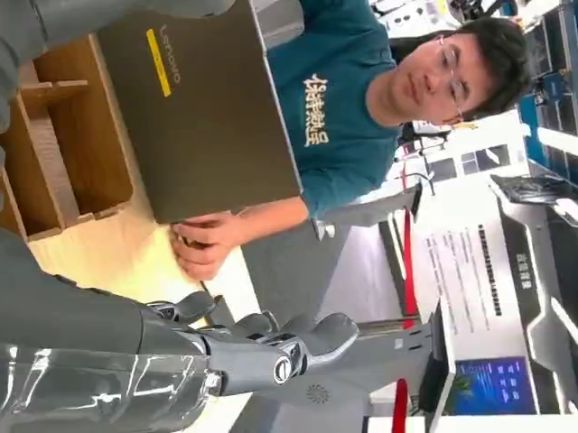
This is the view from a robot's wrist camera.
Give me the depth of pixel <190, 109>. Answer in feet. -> 1.4ft
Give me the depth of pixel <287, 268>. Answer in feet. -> 8.7ft
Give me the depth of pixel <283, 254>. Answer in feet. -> 8.6ft
